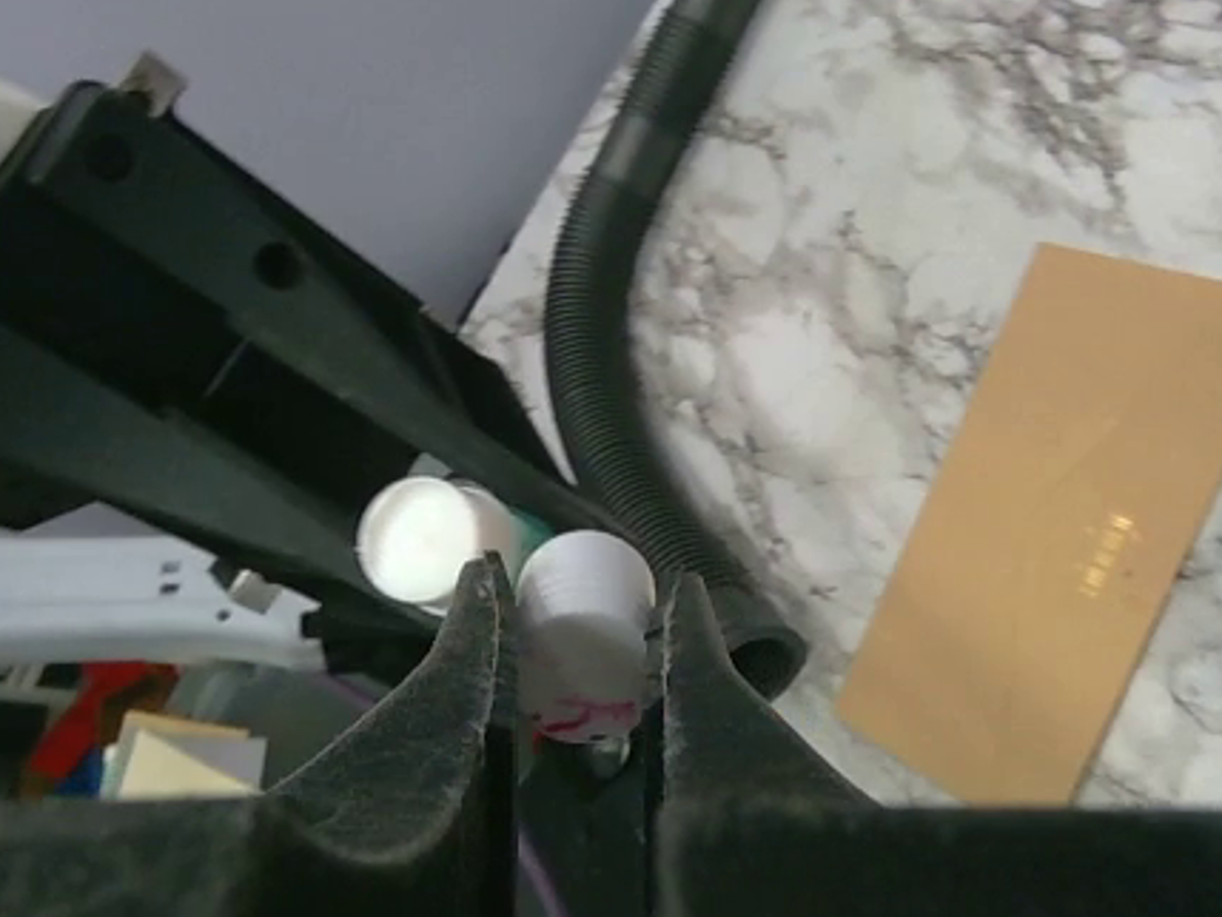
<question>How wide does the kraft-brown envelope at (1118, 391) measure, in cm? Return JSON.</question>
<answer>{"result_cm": 10.5}</answer>
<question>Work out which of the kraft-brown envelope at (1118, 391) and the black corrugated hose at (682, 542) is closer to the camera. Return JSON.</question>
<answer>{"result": "kraft-brown envelope"}</answer>
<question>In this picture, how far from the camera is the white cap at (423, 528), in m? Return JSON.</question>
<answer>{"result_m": 0.178}</answer>
